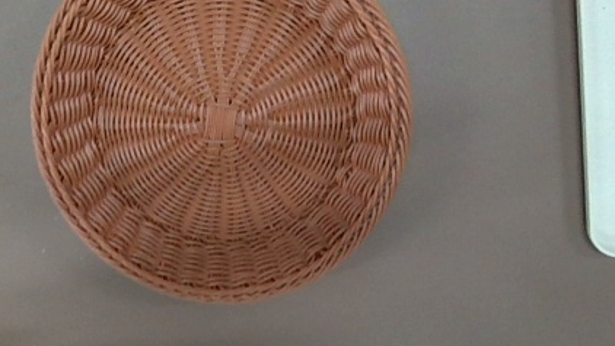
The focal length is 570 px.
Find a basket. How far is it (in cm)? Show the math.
Pixel: (220, 97)
Edge pixels: (32, 110), (410, 110)
Size in the image = 410 - 32 = 378 px
Real size ≈ 28.7 cm
Depth = focal length · real size / size in the image = 570 · 28.7 / 378 = 43.3 cm
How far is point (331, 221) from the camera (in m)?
0.48
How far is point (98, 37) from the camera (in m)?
0.44
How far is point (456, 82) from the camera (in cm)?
47.1
